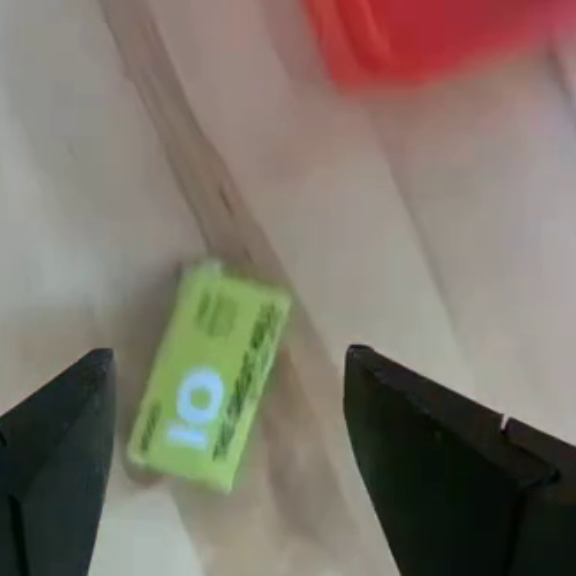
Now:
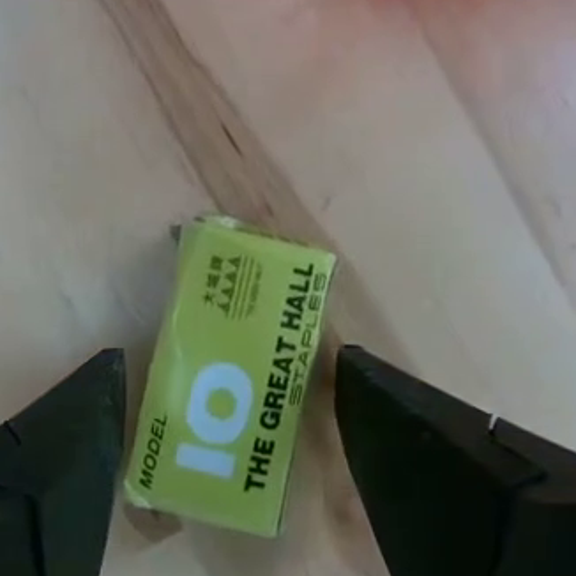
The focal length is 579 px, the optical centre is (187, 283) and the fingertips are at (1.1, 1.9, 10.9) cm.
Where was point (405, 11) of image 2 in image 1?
[365, 111]
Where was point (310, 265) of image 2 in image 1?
[272, 304]
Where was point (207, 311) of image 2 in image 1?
[196, 332]
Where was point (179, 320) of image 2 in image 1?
[175, 337]
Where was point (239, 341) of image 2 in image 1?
[217, 355]
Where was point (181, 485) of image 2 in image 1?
[167, 451]
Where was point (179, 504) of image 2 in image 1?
[165, 465]
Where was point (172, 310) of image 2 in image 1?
[171, 329]
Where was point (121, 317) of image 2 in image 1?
[129, 323]
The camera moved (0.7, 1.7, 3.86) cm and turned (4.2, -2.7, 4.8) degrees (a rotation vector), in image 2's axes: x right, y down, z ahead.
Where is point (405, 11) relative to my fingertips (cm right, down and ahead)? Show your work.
Match in image 1: (365, 111)
Lens distortion: small
With the camera's turn undone = (365, 111) rotated by (-4.2, 2.7, -4.8) degrees = (378, 139)
Parallax in y = 139 - 11 = 128 px
Pixels from centre = 139 - 283 = -144 px
Depth = (focal length * move down - pixels from centre * move ahead) / parallax = (579 * 1.7 - (-144) * 3.86) / 128 = (984.3 - (-555.84)) / 128 = 1540.14 / 128 = 12.0 cm
Right of the camera = (x - centre x) * depth / focal length = (405 - 187) * 12.0 / 579 = 4.5 cm
Down from the camera = (y - centre y) * depth / focal length = (11 - 283) * 12.0 / 579 = -5.6 cm
Offset = (right, down, depth) - fingertips = (4.5, -5.6, 12.0) - (1.1, 1.9, 10.9) = (3.4, -7.5, 1.1) cm
Between the fingers? no
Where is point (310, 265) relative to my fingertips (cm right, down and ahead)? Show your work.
Match in image 1: (272, 304)
Lens distortion: small
With the camera's turn undone = (272, 304) rotated by (-4.2, 2.7, -4.8) degrees = (304, 339)
Parallax in y = 339 - 265 = 74 px
Pixels from centre = 339 - 283 = 56 px
Depth = (focal length * move down - pixels from centre * move ahead) / parallax = (579 * 1.7 - 56 * 3.86) / 74 = (984.3 - 216.16) / 74 = 768.14 / 74 = 10.4 cm
Right of the camera = (x - centre x) * depth / focal length = (310 - 187) * 10.4 / 579 = 2.2 cm
Down from the camera = (y - centre y) * depth / focal length = (265 - 283) * 10.4 / 579 = -0.3 cm
Offset = (right, down, depth) - fingertips = (2.2, -0.3, 10.4) - (1.1, 1.9, 10.9) = (1.1, -2.2, -0.5) cm
Between the fingers? no
